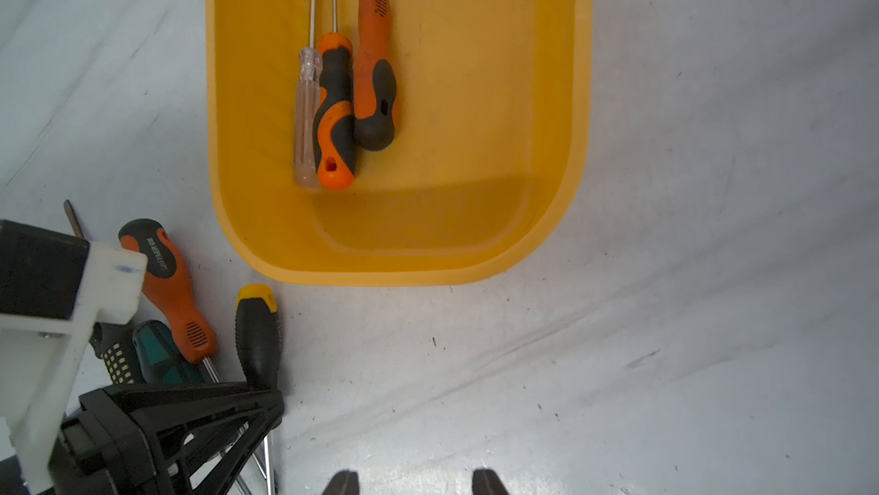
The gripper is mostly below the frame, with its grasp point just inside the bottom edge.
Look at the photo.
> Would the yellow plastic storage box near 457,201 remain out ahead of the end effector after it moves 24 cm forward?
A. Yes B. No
B
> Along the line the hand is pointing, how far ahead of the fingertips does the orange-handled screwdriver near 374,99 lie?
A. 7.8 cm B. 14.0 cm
B
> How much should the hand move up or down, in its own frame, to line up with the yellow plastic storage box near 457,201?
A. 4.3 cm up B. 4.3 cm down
A
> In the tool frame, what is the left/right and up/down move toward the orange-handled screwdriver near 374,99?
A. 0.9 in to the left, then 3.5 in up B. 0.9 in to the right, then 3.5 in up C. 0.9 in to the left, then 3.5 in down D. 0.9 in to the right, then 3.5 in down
A
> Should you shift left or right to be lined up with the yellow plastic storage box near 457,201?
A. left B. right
B
